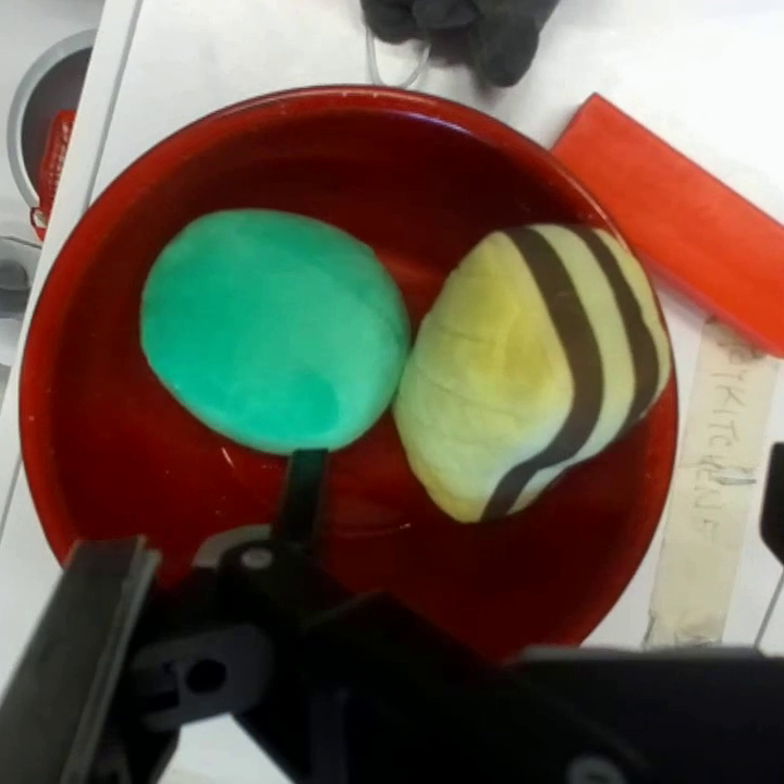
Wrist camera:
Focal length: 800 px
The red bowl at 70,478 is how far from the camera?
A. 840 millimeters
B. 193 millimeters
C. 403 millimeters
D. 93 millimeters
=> B.
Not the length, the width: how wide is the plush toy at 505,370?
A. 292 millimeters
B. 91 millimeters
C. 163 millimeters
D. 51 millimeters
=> D.
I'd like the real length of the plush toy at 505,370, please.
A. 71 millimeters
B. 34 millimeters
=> A.
